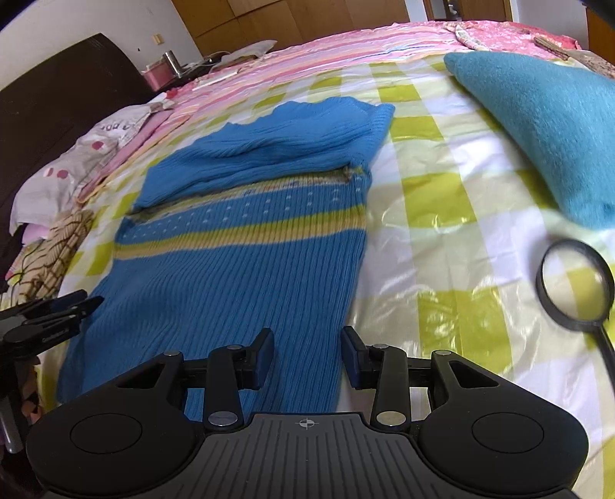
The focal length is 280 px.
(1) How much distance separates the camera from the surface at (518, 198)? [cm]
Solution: 18.2 centimetres
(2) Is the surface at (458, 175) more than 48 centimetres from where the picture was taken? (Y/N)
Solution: N
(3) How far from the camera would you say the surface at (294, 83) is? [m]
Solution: 0.515 metres
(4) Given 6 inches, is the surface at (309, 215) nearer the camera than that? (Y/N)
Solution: N
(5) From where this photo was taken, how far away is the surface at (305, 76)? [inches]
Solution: 21.4 inches
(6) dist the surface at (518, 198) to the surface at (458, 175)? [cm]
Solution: 5.8 centimetres
